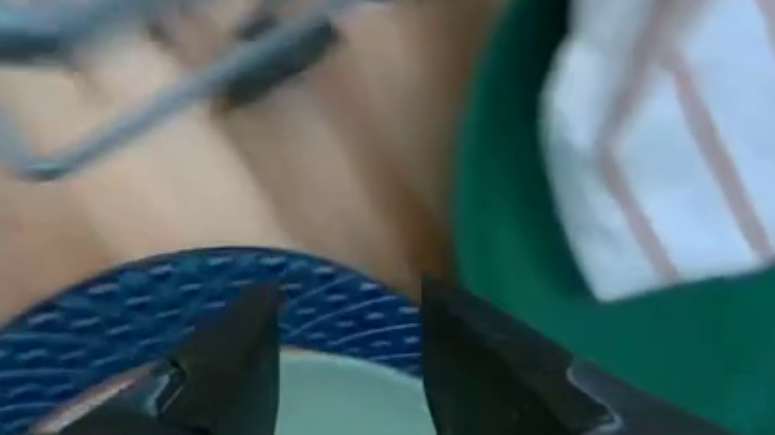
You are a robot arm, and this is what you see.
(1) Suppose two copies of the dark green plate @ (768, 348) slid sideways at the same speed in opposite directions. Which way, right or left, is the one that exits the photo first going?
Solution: right
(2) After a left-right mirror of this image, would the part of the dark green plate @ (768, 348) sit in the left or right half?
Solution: left
